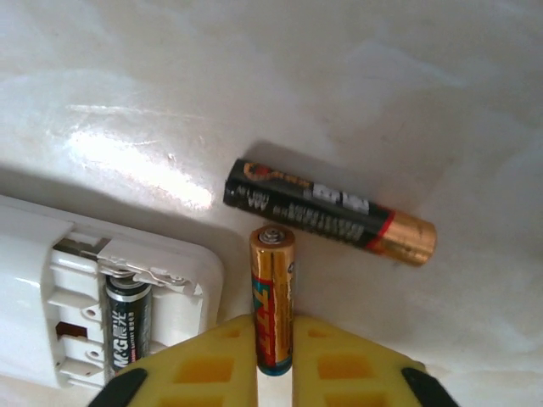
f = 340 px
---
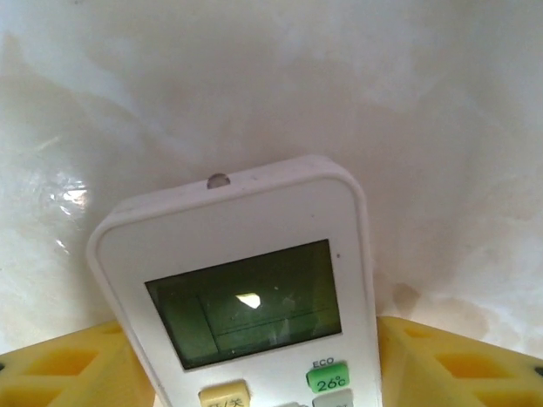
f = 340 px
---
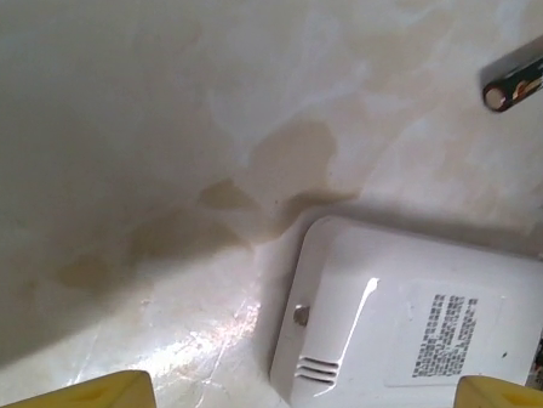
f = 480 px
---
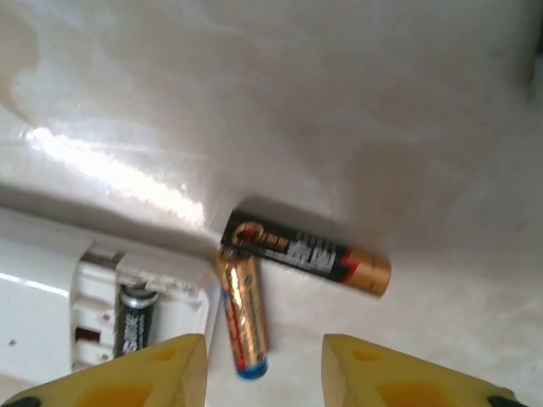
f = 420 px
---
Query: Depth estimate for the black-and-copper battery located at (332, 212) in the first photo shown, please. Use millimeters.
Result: About 63 millimetres.
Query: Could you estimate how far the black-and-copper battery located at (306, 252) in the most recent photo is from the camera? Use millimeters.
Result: Looks like 103 millimetres.
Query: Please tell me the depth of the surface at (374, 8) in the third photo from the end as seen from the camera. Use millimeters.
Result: 68 millimetres.
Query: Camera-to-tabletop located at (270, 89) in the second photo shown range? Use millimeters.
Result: The camera is 72 millimetres from the tabletop located at (270, 89) in the second photo shown.
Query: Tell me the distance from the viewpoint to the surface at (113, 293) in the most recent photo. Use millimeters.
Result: It's 108 millimetres away.
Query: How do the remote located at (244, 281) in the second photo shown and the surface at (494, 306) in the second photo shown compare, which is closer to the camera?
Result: The remote located at (244, 281) in the second photo shown, it seems.
